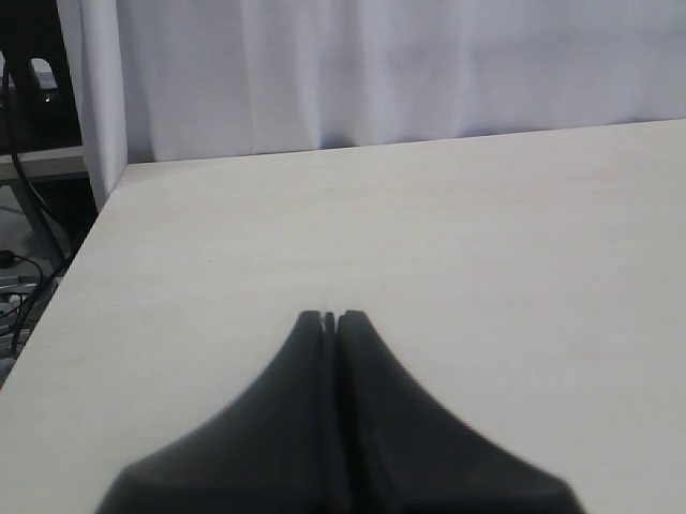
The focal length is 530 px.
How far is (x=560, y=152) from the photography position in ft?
2.098

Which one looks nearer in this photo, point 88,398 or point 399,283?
point 88,398

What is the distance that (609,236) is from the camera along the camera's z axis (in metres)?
0.490

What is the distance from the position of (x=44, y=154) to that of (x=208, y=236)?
1.151 feet

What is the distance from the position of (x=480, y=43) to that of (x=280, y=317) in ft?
1.359

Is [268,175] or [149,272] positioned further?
[268,175]

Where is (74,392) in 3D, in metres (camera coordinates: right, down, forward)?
(-0.183, 0.110, 0.367)

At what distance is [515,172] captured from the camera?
60.4 centimetres

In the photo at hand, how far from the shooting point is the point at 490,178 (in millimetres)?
597

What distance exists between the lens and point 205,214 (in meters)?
0.561

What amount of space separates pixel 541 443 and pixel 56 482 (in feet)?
0.937

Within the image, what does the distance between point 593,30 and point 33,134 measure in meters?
0.739

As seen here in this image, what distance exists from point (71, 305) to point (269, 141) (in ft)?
1.035

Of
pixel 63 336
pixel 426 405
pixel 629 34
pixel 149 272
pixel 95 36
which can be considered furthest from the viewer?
pixel 629 34

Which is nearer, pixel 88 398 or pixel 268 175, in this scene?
pixel 88 398

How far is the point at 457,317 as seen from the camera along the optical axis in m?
0.409

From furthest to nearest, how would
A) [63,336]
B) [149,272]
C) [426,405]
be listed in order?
[149,272] → [63,336] → [426,405]

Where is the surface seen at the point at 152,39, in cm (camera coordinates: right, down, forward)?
(-20.8, -21.5, 59.0)

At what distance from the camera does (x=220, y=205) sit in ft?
1.891

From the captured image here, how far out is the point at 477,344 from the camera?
1.261 feet

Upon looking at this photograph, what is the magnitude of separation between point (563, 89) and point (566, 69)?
26 millimetres

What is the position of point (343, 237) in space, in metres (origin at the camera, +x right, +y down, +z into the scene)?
(0.003, 0.004, 0.510)

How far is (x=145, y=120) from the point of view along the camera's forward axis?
64.2cm
